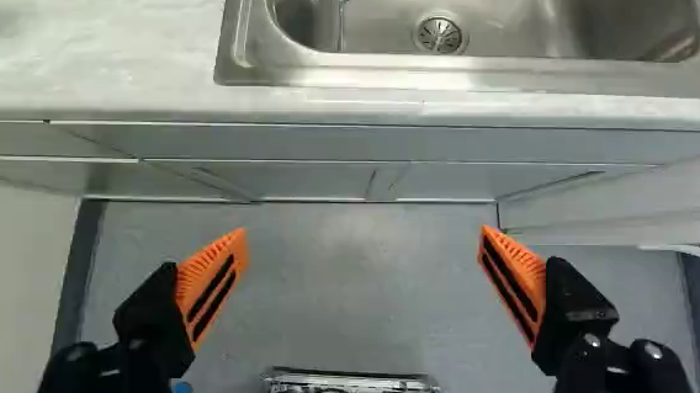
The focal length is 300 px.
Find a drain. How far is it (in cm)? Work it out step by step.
Pixel: (438, 36)
Edges: (414, 35), (462, 35)
Size in pixels = 462 - 414 = 48 px
Actual size ≈ 9.4 cm
Distance = focal length * actual size / size in pixels = 300 * 9.4 / 48 = 58.8 cm
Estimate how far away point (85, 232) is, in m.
1.04
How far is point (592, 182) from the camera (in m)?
0.72
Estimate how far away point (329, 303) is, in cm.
103.3
